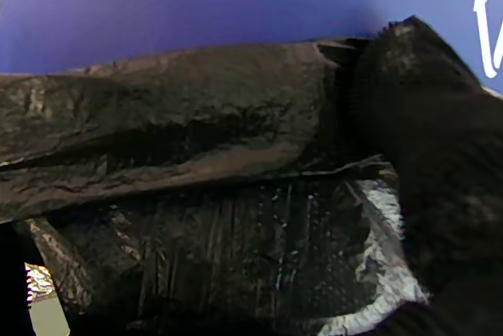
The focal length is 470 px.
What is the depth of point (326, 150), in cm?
8.6
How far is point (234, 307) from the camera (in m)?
0.09
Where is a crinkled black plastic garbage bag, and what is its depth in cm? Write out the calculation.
Position in the image: (206, 206)
Edge pixels: (93, 67), (107, 319)
Size in pixels = sqrt((107 - 93)**2 + (319 - 67)**2) = 252 px
Physical size ~ 4.9 cm
Depth = focal length * physical size / size in pixels = 470 * 4.9 / 252 = 9.1 cm
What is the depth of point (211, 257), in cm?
8.9
